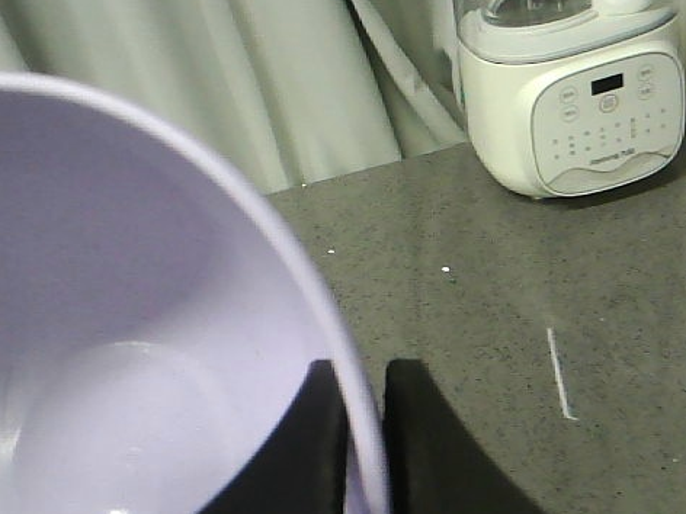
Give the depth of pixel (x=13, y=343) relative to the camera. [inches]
6.4
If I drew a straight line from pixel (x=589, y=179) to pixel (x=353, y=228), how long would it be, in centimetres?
25.7
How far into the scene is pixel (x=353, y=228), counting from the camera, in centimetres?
80.1
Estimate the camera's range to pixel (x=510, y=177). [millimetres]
734
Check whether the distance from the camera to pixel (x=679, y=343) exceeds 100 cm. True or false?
false
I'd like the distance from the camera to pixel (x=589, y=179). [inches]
27.3
